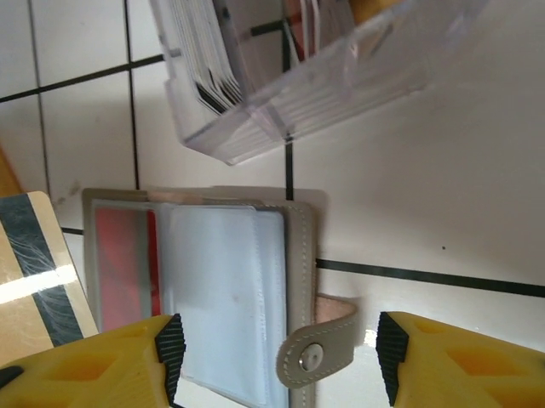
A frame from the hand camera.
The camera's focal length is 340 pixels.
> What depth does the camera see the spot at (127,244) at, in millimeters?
190 millimeters.
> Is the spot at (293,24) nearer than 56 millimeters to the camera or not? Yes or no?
No.
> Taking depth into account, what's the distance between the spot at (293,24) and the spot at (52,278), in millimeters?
138 millimeters.
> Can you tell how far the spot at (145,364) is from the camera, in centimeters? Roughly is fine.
7 centimeters.
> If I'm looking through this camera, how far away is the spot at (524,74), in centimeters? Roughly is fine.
10 centimeters.
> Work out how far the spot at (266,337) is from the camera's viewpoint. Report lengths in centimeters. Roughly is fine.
15 centimeters.
